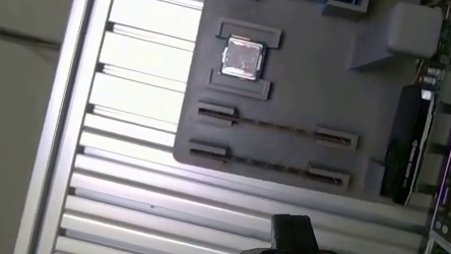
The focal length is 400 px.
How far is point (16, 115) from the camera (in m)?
1.161
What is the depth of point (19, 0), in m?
1.167
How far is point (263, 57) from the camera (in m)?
0.356
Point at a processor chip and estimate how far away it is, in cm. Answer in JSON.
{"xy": [243, 58], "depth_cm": 35.5}
